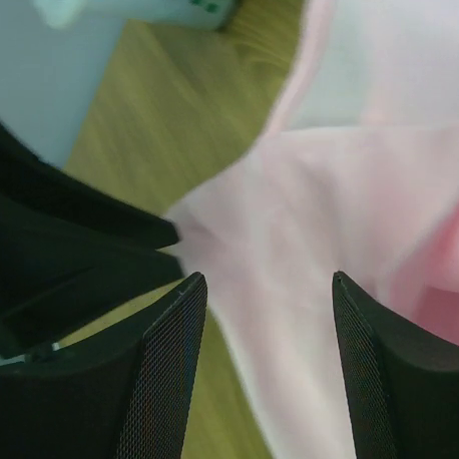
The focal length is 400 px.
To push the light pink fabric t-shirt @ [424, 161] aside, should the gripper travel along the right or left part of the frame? right
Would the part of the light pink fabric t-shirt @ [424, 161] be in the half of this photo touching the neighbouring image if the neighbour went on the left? no
